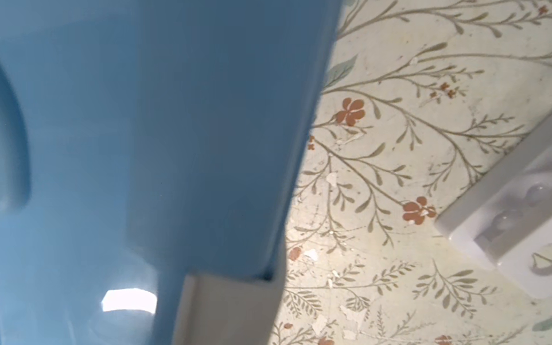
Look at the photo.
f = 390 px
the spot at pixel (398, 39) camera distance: 23.2 cm
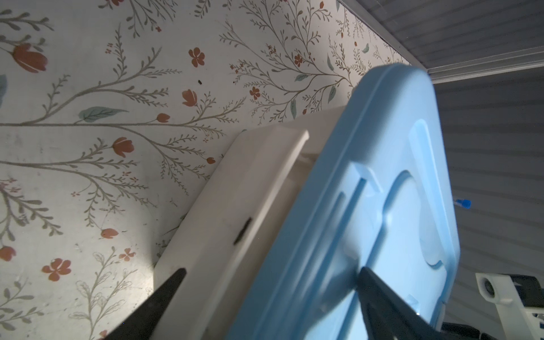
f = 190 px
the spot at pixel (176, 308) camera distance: 7.2 cm
